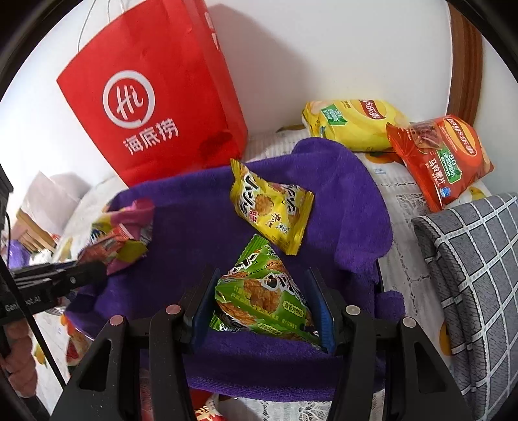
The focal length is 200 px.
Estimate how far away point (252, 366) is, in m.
0.113
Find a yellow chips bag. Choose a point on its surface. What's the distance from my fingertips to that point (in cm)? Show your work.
Where the fingertips would meet: pixel (264, 274), depth ≈ 12.9 cm
Yellow chips bag: pixel (277, 209), depth ≈ 16.2 cm
Forward = object depth - fingertip depth = 16.2 - 12.9 = 3.3 cm
Right of the fingertips ≈ 1.1 cm
Down from the fingertips ≈ -4.5 cm
Total distance = √(forward² + right² + down²) = √(3.3² + 1.1² + (-4.5)²) = 5.7 cm
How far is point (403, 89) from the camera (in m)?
0.248
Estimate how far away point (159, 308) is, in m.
0.157
